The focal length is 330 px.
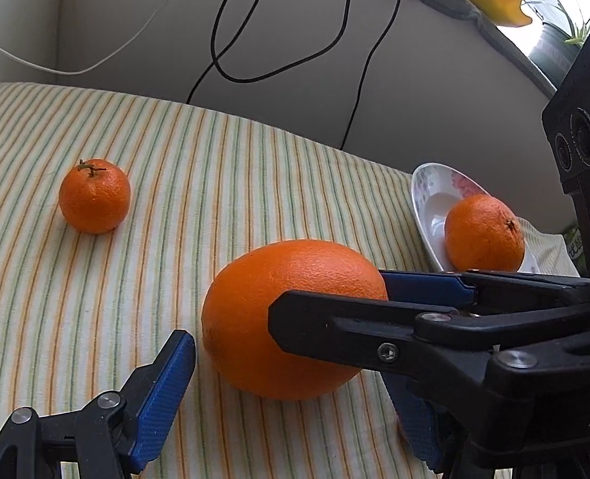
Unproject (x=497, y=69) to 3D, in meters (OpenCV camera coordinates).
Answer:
(0.290, -0.245, 0.351)

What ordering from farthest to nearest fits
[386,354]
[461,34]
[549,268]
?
[549,268], [461,34], [386,354]

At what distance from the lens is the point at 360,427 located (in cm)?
14.0

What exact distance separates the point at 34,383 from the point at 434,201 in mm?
299

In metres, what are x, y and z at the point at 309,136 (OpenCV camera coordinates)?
(0.020, -0.144, 0.439)

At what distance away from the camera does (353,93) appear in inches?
15.25

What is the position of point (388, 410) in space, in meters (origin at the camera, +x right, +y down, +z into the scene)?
(0.051, 0.091, 0.152)

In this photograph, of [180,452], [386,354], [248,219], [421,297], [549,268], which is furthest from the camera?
[549,268]

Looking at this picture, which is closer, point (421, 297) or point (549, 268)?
point (421, 297)

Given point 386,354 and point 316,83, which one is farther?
point 316,83

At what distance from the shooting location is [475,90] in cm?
38.2

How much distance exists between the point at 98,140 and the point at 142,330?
13.0cm

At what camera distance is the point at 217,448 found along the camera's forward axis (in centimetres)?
11.1

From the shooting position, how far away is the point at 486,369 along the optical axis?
43 millimetres

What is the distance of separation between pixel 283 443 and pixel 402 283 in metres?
0.092

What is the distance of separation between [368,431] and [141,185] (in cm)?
18.2

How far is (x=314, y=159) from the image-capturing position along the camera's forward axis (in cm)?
25.1

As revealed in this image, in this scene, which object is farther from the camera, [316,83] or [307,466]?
[316,83]

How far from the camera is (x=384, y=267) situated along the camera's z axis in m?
0.213

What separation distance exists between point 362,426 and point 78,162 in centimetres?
21.8

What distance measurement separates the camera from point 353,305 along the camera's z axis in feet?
0.264

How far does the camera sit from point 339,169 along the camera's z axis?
0.258 meters

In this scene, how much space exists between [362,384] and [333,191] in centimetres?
13.9
